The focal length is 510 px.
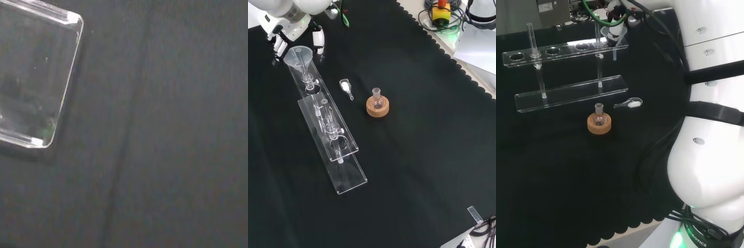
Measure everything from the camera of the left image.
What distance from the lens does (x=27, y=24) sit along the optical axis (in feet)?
1.116

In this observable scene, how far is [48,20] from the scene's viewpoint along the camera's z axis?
346 mm

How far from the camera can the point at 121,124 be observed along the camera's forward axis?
342mm

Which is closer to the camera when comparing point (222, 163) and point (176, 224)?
point (176, 224)

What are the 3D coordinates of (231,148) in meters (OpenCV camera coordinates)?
(0.077, 0.018, 0.364)

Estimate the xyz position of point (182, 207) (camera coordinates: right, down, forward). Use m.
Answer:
(0.039, 0.056, 0.339)

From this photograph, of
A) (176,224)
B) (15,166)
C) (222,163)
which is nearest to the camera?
(15,166)

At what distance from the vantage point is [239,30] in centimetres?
39.4

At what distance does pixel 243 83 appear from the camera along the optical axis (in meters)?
0.382

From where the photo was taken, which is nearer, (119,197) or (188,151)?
(119,197)

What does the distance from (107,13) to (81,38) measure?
0.029 metres

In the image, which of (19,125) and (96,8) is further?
(96,8)

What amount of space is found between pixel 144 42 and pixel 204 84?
0.175 ft

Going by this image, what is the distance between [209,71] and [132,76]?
0.061 m

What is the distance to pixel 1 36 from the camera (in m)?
0.332

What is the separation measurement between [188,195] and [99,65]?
10.7 cm

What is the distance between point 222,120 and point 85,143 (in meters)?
0.105

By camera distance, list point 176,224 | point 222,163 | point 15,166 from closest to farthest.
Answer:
1. point 15,166
2. point 176,224
3. point 222,163

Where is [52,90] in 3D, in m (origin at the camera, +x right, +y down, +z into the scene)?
(-0.047, -0.022, 0.333)

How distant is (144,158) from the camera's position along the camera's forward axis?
34.1 centimetres

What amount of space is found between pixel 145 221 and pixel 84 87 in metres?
0.098

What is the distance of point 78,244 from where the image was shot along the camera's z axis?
31.2 centimetres

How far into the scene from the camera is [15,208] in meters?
0.306
